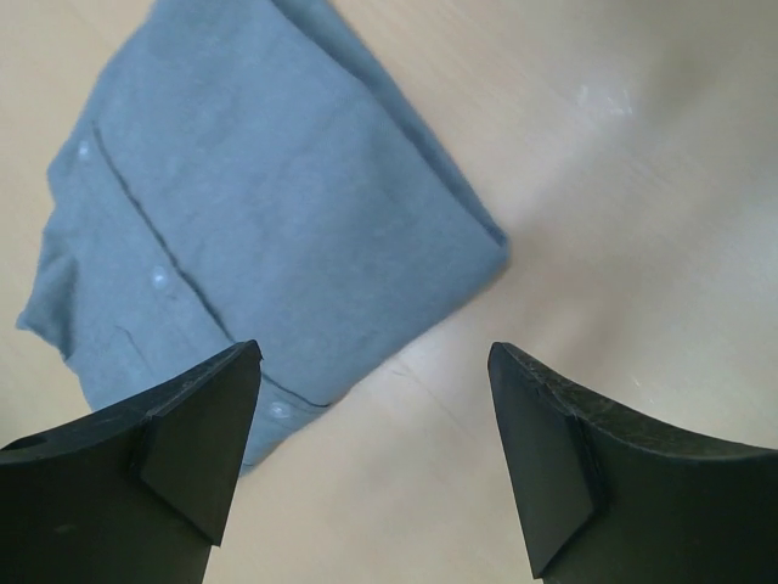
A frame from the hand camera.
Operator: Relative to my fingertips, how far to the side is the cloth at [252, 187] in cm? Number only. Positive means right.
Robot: -6.2
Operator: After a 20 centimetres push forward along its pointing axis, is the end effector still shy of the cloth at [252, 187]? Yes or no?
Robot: no
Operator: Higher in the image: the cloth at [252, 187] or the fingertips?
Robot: the cloth at [252, 187]
